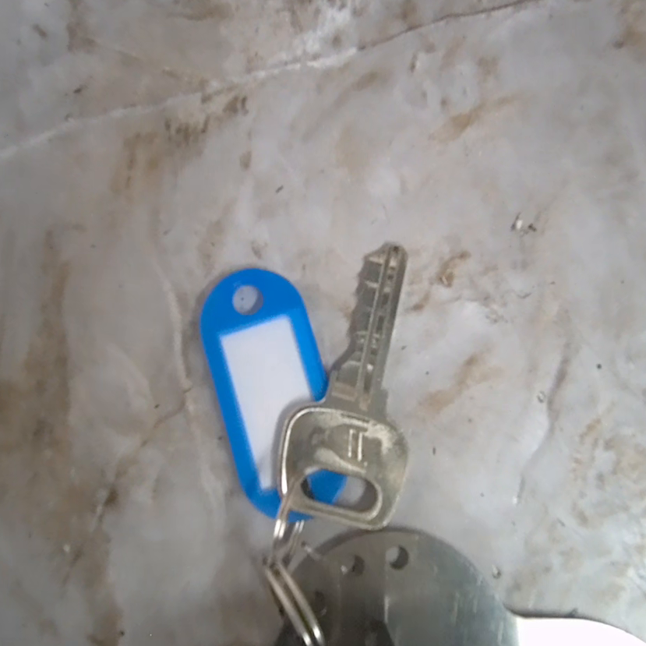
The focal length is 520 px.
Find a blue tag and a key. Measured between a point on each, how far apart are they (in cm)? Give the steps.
Blue tag: at (254, 317), depth ≈ 10.7 cm
Key: at (342, 437), depth ≈ 10.3 cm
Gap in the image plane ≈ 2.9 cm
Depth gap = 10.7 - 10.3 = 0.4 cm
Total distance = √(gap in the image plane² + depth gap²) = √(2.9² + 0.4²) = 2.9 cm
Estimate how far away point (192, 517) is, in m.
0.107
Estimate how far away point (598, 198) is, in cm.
10.7
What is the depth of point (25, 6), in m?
0.125
